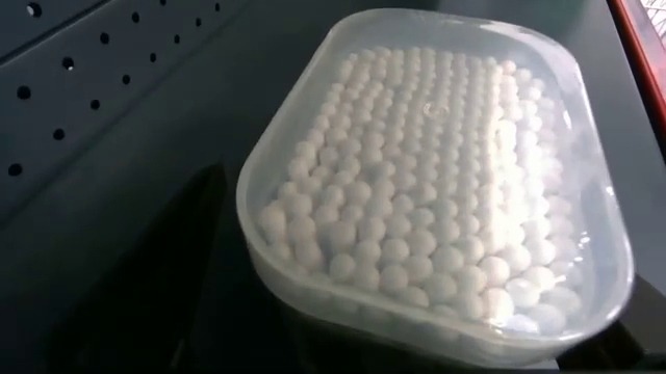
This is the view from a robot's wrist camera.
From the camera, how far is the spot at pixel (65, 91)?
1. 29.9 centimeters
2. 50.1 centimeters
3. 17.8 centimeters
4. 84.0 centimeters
3
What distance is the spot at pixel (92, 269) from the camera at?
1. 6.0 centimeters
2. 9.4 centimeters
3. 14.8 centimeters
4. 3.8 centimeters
3
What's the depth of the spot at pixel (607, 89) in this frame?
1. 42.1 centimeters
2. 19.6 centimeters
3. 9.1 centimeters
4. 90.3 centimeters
2
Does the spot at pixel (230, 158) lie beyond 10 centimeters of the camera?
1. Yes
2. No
1
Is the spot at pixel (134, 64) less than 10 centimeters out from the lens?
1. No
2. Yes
1
